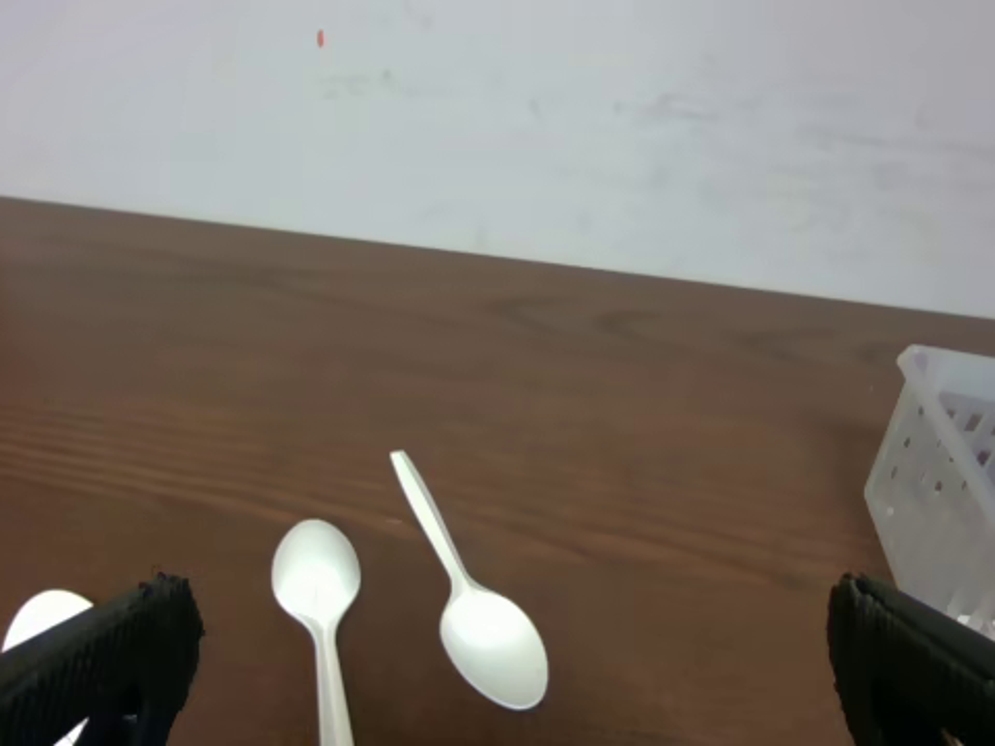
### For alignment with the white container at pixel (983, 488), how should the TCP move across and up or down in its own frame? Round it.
18 cm right, then 8 cm down

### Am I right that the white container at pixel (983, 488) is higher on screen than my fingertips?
yes

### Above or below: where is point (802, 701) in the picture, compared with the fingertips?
below

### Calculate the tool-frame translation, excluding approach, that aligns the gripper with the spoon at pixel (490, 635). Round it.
1 cm left, then 14 cm down

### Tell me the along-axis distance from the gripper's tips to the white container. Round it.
14 cm

